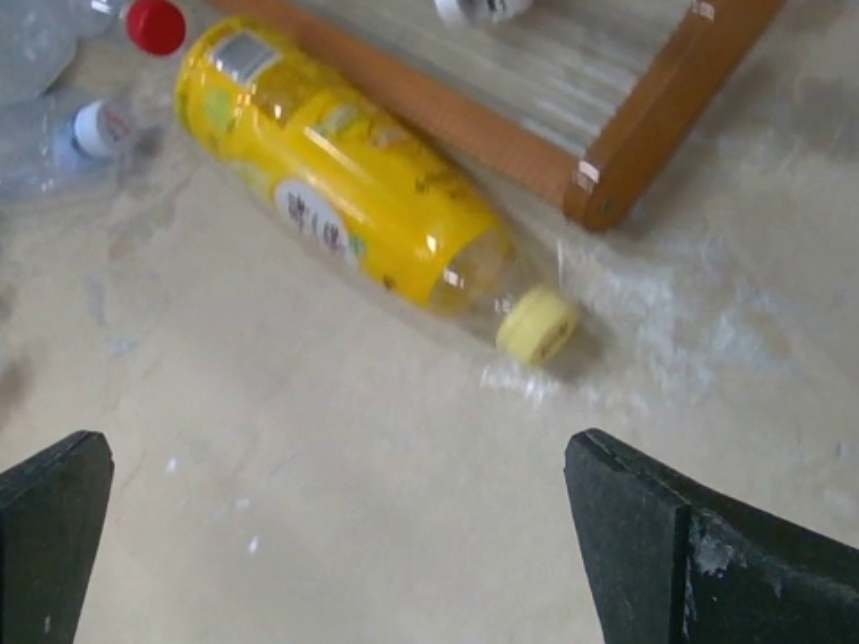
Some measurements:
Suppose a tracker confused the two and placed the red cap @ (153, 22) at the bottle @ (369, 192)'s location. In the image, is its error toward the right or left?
right
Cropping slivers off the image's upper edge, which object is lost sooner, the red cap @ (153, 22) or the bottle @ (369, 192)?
the red cap
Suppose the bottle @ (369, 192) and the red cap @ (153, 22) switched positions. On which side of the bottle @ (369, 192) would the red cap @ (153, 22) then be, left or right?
right
